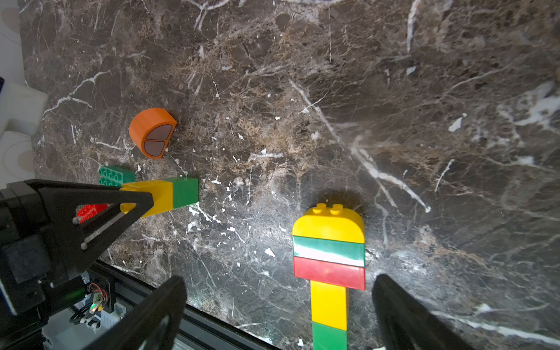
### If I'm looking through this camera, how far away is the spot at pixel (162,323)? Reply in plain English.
Roughly 81 mm from the viewpoint.

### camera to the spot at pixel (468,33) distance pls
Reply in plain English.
That's 148 mm.

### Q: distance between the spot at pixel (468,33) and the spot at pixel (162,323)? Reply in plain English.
It comes to 256 mm.

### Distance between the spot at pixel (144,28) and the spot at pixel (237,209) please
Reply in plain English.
My estimate is 288 mm.

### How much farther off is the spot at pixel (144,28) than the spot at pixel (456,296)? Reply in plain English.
Around 127 mm deeper.

